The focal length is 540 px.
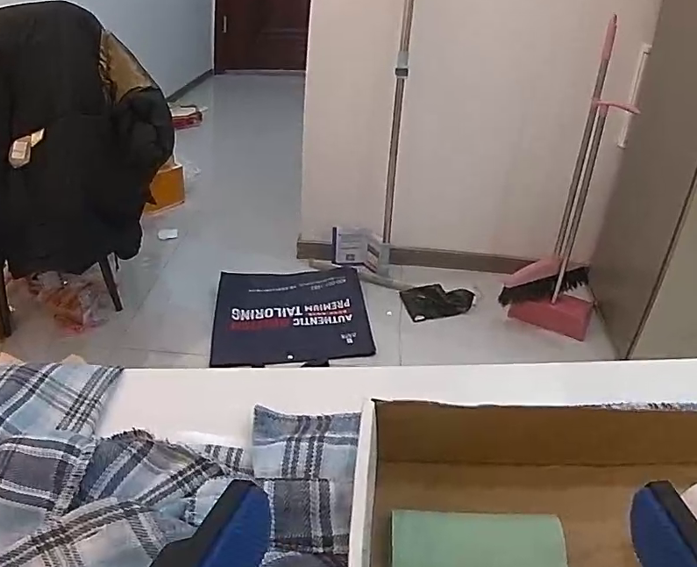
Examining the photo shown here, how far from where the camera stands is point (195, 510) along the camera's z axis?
19.4cm

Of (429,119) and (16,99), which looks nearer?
(16,99)

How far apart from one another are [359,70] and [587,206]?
794mm

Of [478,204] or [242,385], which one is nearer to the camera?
[242,385]

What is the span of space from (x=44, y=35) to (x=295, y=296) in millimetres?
1003

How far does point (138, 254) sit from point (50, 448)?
168.1 cm

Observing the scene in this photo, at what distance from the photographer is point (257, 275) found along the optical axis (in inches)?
65.16

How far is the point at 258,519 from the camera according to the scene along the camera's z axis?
0.339ft

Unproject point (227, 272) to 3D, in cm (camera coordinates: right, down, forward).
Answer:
(-38.2, -3.9, 167.1)

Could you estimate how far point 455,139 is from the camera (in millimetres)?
1490

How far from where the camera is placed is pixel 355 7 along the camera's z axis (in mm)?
1324

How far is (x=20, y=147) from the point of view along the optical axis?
103.4cm

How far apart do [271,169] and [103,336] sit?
1198mm

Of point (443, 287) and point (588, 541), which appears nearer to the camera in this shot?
point (588, 541)

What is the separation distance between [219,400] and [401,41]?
1284 millimetres

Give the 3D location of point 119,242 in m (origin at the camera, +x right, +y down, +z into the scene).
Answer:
(-0.591, -0.114, 1.297)

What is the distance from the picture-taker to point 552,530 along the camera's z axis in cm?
18.8

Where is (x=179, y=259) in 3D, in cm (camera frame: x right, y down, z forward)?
(-57.4, -8.9, 176.1)

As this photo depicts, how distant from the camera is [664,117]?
45.32 inches

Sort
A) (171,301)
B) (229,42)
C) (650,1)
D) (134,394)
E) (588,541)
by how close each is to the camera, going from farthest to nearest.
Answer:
(229,42)
(171,301)
(650,1)
(134,394)
(588,541)

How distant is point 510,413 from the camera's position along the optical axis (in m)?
0.206

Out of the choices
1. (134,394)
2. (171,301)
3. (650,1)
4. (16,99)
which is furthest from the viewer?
(171,301)

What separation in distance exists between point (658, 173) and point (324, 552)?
1311 mm
